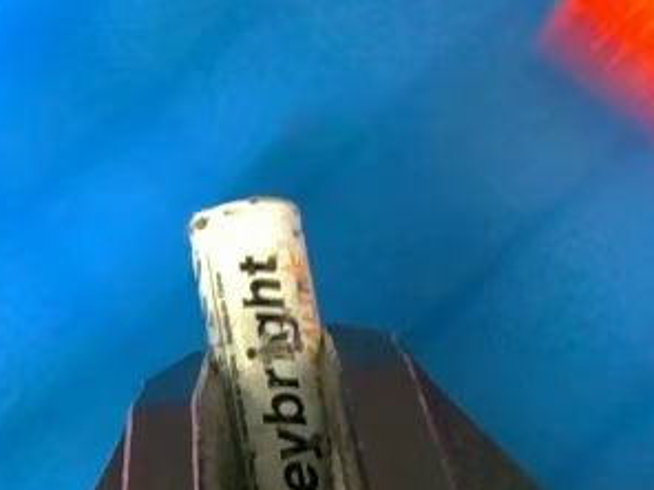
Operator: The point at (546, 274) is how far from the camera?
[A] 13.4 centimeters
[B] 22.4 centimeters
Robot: [A]
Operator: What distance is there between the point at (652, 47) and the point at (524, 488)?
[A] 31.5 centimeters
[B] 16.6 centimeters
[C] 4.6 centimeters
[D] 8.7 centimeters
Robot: [D]
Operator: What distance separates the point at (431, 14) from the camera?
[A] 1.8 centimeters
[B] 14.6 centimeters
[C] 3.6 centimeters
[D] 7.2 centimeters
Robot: [B]
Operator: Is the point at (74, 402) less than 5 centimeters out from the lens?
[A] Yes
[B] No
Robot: [B]
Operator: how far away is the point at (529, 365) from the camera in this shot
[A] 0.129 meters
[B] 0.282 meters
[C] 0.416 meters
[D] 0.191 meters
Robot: [A]
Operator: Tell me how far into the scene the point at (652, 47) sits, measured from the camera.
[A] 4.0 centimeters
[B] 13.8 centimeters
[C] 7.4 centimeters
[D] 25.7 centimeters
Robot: [B]
